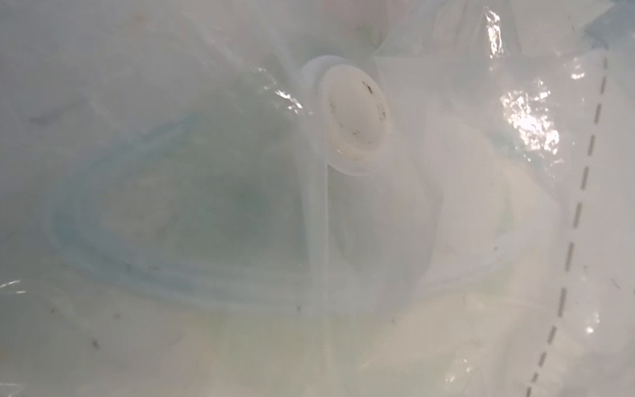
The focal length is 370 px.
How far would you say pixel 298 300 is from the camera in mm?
179

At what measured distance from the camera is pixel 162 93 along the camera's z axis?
0.182 m

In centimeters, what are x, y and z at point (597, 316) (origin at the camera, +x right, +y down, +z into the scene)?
(19.0, 7.6, 22.0)

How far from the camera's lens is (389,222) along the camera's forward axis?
19.6 cm

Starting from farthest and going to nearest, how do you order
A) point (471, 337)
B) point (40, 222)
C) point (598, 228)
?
point (598, 228) > point (471, 337) > point (40, 222)

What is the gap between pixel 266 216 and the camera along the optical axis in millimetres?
183

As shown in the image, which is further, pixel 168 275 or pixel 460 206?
pixel 460 206

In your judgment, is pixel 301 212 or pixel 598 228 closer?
pixel 301 212

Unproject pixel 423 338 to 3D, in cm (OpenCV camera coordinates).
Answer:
(5.7, 7.0, 19.0)

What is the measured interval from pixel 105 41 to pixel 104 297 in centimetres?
10.3

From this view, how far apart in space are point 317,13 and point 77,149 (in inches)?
5.04

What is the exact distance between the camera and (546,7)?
0.254 meters

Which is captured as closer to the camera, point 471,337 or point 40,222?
point 40,222

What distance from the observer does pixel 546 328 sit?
20.9 cm

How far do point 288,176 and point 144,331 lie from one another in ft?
0.278

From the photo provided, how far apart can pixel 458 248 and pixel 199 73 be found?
0.526 ft

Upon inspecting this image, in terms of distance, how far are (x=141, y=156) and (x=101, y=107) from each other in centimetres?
2.4

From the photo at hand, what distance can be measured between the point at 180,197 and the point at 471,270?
15.6cm

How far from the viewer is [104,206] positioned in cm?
16.9

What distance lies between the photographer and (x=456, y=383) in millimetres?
189

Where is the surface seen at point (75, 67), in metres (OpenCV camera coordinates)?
(-0.099, -0.052, 0.176)

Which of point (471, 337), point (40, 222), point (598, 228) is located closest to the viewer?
point (40, 222)

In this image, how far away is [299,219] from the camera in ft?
0.611
